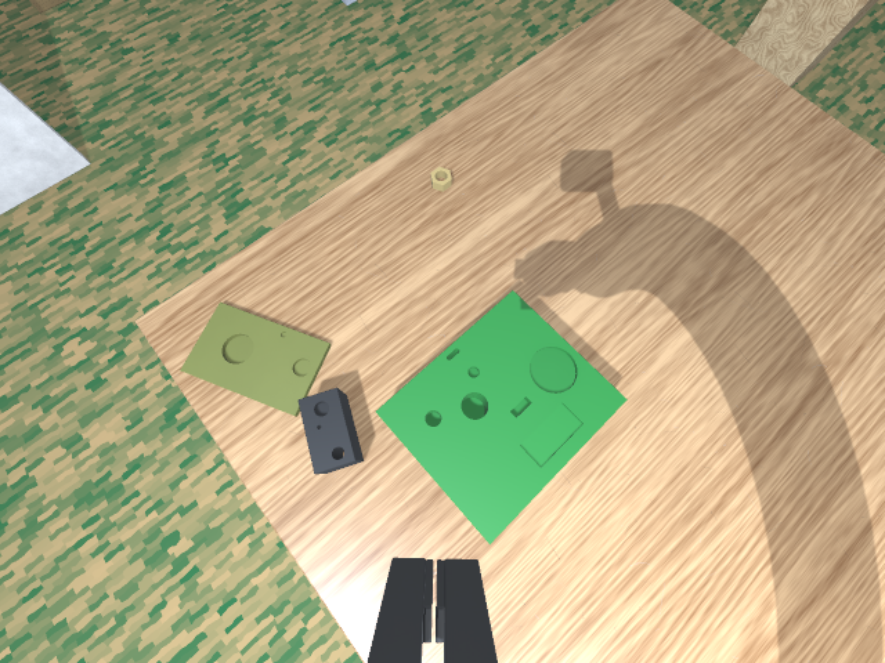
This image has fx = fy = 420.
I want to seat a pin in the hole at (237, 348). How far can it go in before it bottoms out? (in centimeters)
0.7 centimetres
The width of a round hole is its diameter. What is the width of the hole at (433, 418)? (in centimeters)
1.6 centimetres
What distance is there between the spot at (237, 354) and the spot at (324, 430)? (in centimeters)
15.8 centimetres
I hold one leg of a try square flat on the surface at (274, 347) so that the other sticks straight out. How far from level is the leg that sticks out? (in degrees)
90°
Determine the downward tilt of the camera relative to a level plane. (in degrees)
72°
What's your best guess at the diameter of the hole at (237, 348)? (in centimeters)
3.6 centimetres
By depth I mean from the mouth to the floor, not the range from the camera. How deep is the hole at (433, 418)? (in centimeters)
1.9 centimetres
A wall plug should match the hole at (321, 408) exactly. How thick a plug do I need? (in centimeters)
1.5 centimetres
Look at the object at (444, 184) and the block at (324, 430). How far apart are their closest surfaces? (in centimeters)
29.4 centimetres
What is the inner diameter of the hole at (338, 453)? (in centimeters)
1.2 centimetres
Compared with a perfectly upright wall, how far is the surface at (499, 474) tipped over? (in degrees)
90°
